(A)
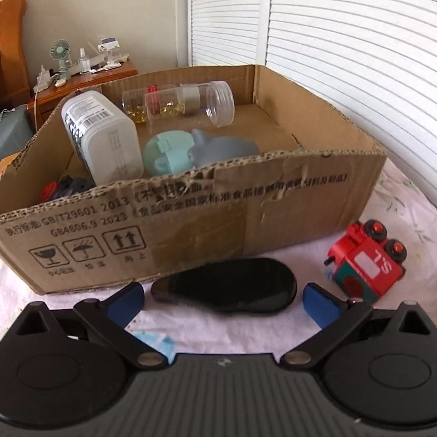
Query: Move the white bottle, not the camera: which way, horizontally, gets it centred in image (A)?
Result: right
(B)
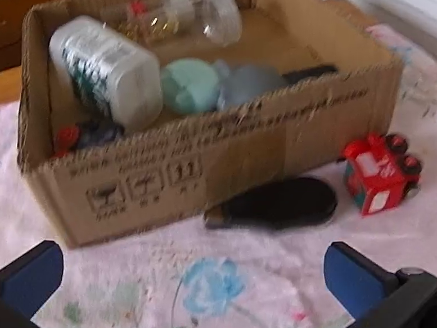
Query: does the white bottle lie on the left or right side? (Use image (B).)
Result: left
